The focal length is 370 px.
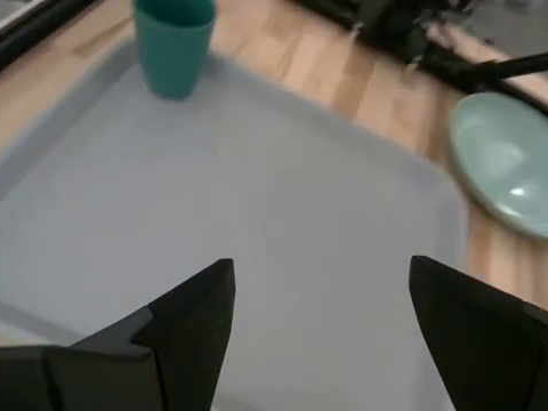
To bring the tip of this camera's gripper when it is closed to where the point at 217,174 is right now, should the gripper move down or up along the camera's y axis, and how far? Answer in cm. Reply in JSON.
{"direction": "up", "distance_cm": 5.3}

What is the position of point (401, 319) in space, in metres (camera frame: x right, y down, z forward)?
(0.131, 0.117, 0.373)

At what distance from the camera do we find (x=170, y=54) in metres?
0.36

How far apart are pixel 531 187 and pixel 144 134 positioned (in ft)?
1.77

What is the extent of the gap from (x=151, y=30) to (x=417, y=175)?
34.3 cm

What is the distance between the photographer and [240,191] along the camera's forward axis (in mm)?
390

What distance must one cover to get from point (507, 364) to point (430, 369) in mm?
339

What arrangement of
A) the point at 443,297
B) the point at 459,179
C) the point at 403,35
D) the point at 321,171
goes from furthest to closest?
the point at 403,35
the point at 459,179
the point at 321,171
the point at 443,297

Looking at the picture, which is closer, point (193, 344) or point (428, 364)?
point (193, 344)

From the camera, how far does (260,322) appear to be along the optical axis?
332 millimetres

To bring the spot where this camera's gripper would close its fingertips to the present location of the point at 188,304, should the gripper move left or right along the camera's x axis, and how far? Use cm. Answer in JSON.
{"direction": "left", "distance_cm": 3.1}

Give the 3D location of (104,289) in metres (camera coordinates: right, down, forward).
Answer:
(-0.139, 0.069, 0.308)

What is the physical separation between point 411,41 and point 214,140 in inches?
15.10

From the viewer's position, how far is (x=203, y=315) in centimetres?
7.8

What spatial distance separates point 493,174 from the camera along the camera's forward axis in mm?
526

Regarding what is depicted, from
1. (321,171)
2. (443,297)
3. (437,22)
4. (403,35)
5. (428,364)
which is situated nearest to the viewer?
(443,297)

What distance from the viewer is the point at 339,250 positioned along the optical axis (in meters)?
0.39

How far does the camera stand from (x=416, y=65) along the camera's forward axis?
1.946 ft

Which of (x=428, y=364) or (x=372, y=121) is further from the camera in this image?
(x=372, y=121)

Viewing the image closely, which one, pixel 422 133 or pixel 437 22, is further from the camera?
pixel 437 22

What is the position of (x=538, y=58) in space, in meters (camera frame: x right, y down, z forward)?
(0.403, -0.224, 0.545)

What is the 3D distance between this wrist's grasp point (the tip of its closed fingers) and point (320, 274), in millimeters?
269

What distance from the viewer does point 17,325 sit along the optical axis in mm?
266

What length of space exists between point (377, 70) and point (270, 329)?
1.429 feet

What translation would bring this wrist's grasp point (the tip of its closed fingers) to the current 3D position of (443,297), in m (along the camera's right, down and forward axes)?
(0.026, 0.001, -0.024)

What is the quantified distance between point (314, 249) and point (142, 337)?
0.33 metres

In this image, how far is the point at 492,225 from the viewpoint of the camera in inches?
18.94
